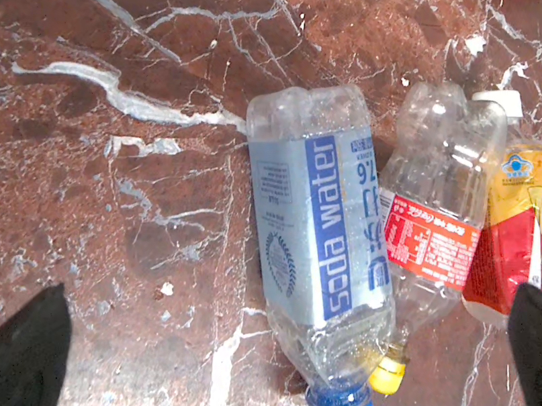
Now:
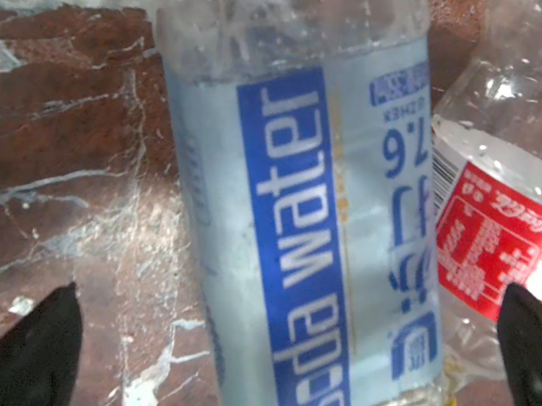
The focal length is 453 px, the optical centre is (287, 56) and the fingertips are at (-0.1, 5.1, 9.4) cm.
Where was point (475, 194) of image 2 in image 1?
[400, 209]
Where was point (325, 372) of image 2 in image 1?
[340, 277]
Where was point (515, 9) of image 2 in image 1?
[414, 128]
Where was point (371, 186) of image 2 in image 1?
[354, 189]
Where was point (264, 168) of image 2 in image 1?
[314, 174]
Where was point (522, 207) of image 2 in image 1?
[421, 211]
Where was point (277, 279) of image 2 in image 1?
[320, 224]
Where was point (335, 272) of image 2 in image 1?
[342, 225]
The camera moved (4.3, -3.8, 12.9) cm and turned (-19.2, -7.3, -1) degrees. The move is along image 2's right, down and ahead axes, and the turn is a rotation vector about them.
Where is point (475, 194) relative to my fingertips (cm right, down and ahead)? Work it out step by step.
Same point in image 1: (400, 209)
Lens distortion: small, but non-square pixels can throw off triangulation
Depth ≈ 11.8 cm
Right of the camera ≈ 4.9 cm
Down from the camera ≈ 3.4 cm
From the fingertips = (right, down, depth) − fingertips = (4.9, 3.4, 11.8) − (-0.1, 5.1, 9.4) = (5.0, -1.7, 2.4) cm
If I closed now, would that point be between the fingertips? no
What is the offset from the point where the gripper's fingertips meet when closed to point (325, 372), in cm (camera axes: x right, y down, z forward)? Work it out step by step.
Same point in image 1: (340, 277)
Lens distortion: small
With the camera's turn undone = (340, 277) rotated by (19.2, 7.3, 1) degrees = (390, 114)
Shift in y = 114 − 372 = -258 px
Pixels from centre = 114 − 56 = 58 px
Depth = (focal length × move down − pixels from centre × move ahead) ÷ shift = (453 × (-3.8) − 58 × 12.9) ÷ (-258) = (-1721.4 − 748.2) ÷ (-258) = -2469.6 ÷ (-258) = 9.6 cm
Right of the camera ≈ 0.8 cm
Down from the camera ≈ 6.3 cm
From the fingertips = (right, down, depth) − fingertips = (0.8, 6.3, 9.6) − (-0.1, 5.1, 9.4) = (0.9, 1.2, 0.2) cm
If I closed now, would that point be between the fingertips? maybe
